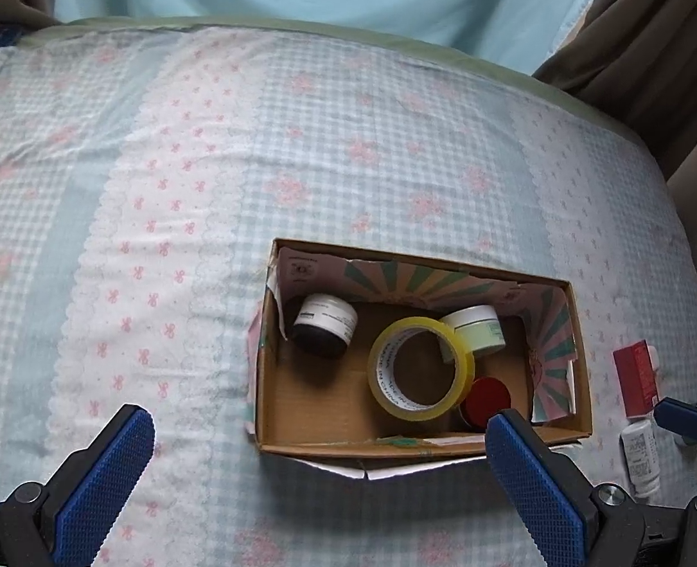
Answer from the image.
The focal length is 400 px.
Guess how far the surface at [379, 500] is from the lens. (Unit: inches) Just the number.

13.6

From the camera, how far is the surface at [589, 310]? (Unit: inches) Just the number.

19.6

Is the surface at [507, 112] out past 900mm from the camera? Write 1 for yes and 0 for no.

0

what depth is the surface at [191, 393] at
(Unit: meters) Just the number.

0.350

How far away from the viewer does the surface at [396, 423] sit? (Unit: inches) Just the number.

14.9

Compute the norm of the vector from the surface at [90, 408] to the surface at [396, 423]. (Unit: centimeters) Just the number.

31.1

